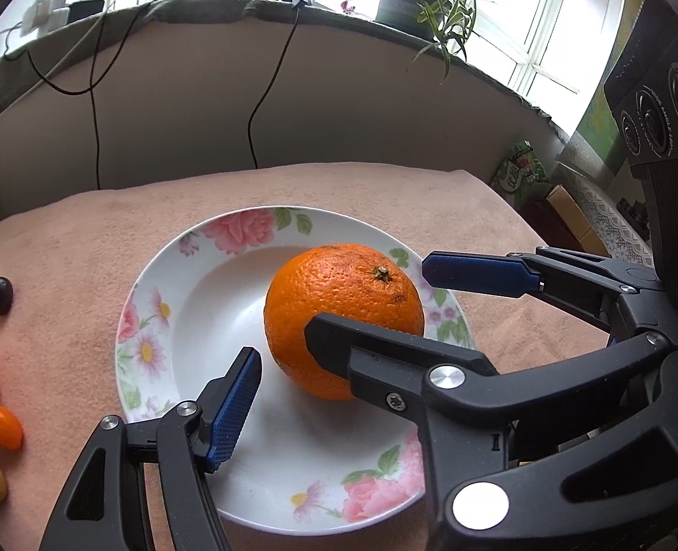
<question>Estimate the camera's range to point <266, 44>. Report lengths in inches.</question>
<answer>about 10.6 inches</answer>
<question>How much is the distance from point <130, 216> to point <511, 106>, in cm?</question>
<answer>about 79.1 centimetres</answer>
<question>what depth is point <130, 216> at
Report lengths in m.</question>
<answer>about 0.184 metres</answer>
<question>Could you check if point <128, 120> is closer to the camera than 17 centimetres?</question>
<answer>no</answer>
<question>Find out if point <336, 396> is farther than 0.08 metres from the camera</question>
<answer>yes</answer>
